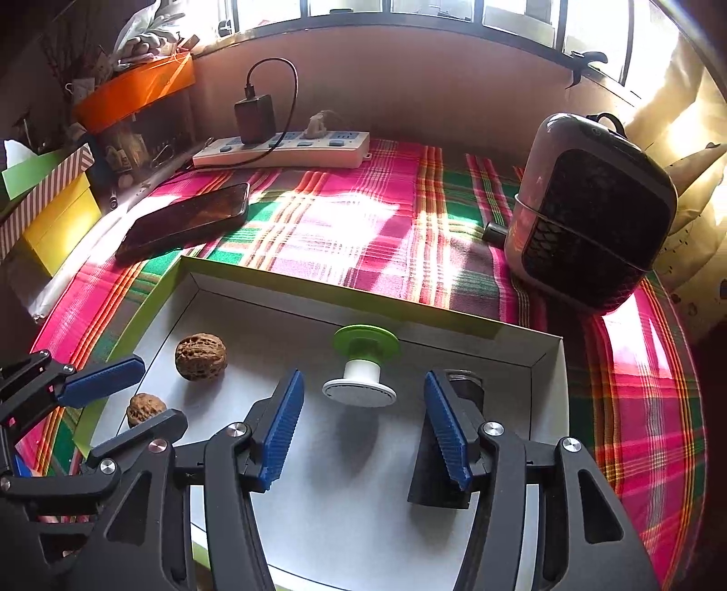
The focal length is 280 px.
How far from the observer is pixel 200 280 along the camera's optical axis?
0.174 meters

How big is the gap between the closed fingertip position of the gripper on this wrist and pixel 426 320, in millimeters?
44

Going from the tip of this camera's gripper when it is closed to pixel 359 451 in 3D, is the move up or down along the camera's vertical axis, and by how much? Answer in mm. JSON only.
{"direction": "down", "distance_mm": 35}

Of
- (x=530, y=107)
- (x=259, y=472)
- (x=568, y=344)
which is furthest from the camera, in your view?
(x=530, y=107)

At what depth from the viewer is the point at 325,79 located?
34.4cm

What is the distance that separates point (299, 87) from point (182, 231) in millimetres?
336

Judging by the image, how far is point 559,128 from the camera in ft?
0.355

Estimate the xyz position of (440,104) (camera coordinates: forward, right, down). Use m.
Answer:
(0.338, 0.122, -0.308)

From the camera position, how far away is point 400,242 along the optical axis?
0.217m

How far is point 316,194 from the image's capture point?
26.3 cm

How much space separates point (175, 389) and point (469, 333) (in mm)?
174

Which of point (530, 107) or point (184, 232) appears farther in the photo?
point (530, 107)

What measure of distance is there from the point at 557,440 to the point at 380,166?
0.320 m

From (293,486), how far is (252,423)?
5.7 centimetres

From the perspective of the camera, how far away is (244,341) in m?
0.159

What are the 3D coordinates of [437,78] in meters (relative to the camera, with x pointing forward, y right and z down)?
(0.308, 0.114, -0.341)

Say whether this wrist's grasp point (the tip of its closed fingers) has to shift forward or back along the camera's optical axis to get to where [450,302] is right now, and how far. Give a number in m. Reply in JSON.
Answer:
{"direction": "forward", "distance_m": 0.049}

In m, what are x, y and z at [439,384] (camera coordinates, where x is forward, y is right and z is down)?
(0.103, 0.030, 0.031)

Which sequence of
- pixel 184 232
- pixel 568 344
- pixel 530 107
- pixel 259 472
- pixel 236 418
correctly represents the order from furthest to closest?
pixel 530 107 > pixel 184 232 > pixel 568 344 > pixel 236 418 > pixel 259 472

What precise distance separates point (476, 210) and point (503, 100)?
243mm

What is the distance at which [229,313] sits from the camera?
0.564 feet

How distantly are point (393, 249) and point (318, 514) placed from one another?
0.600ft

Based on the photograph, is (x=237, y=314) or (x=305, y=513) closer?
(x=305, y=513)

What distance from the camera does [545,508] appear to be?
5.2 centimetres

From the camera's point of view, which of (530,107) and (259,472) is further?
(530,107)

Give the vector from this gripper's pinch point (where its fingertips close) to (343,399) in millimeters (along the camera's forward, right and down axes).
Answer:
(-4, -9, 8)

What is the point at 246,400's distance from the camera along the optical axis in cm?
13.7
